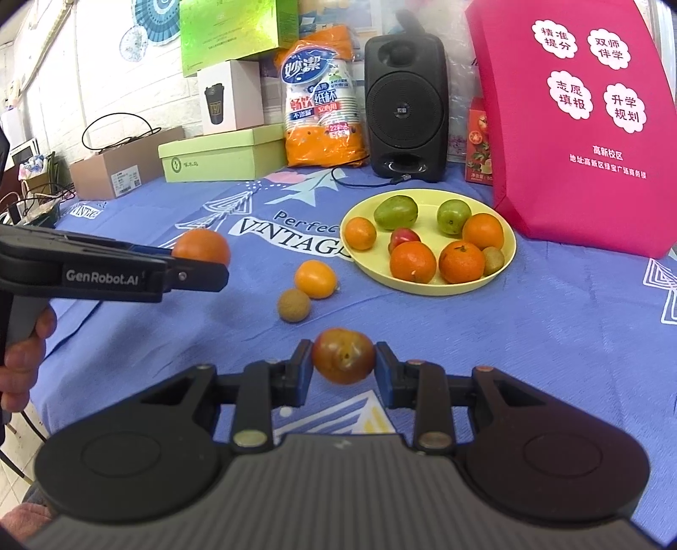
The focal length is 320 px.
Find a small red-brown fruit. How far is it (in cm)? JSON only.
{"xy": [342, 355], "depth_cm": 12.8}
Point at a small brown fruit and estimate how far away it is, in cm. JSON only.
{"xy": [293, 306], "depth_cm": 23.6}
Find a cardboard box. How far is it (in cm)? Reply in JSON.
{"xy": [122, 169], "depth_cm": 59.0}
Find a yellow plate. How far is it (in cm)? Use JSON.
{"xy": [430, 286], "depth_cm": 24.5}
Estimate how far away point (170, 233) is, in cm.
39.3
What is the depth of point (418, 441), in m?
0.06
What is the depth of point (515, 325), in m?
0.21
